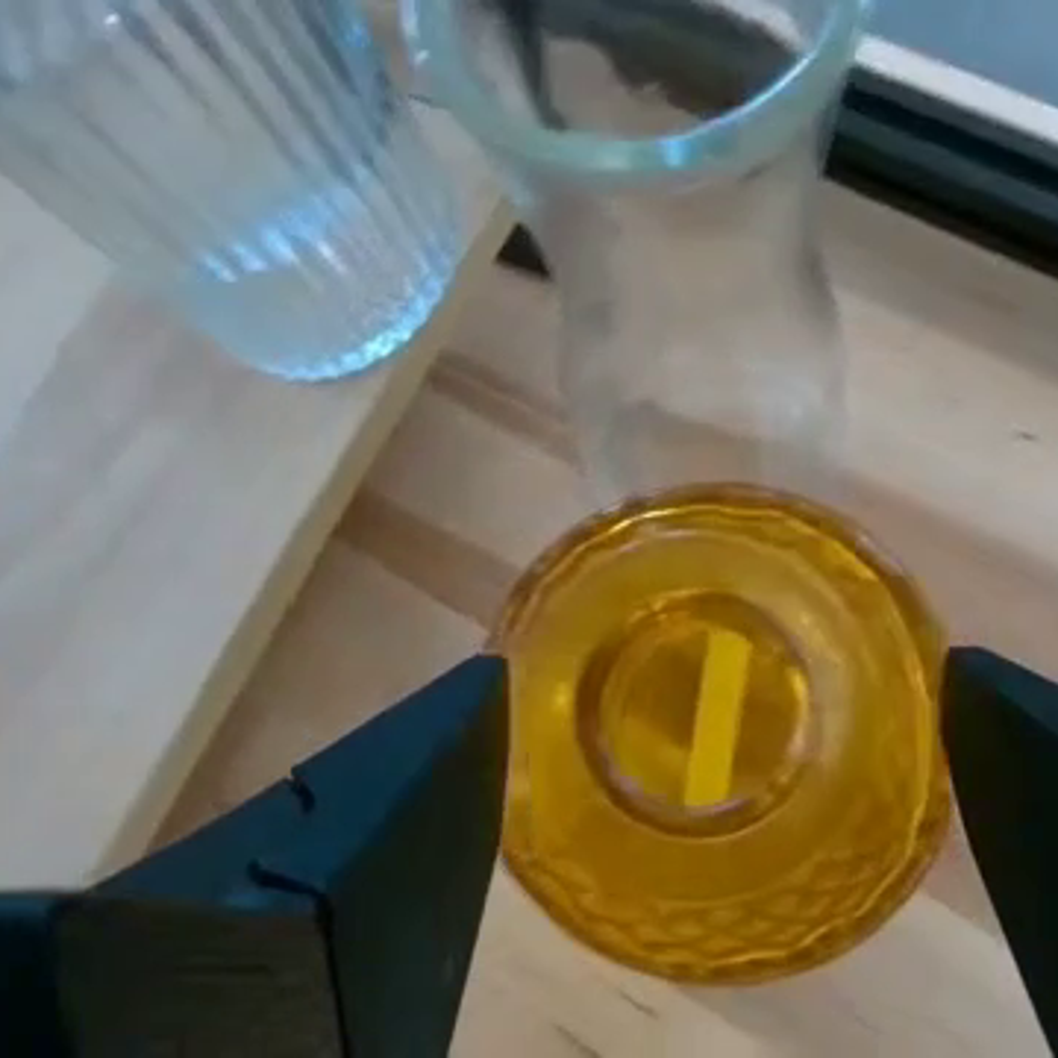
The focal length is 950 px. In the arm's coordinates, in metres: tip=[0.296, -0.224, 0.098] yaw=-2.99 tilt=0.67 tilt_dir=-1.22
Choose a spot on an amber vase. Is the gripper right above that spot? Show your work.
Amber vase: at (727, 880)
Where the gripper would land: (731, 691)
Error right in the image ~ -0.001 m
Error up in the image ~ -0.021 m
Image right, in the arm's axes = (cos(yaw), sin(yaw)) = (cos(-2.99), sin(-2.99)) = (-0.989, -0.151)
Image up, in the arm's axes = (-sin(yaw), cos(yaw)) = (0.151, -0.989)
Move = error right * image right + error up * image up = -0.001 * (-0.989, -0.151) + (-0.021) * (0.151, -0.989) = (-0.002, 0.021) m
Goal = tip + move = (0.296, -0.224) + (-0.002, 0.021) = (0.294, -0.203) m
Length of the move = sqrt((-0.002)**2 + 0.021**2) = 0.021 m
Lined up (within 0.02 m)? 0.021 >= 0.02, so no
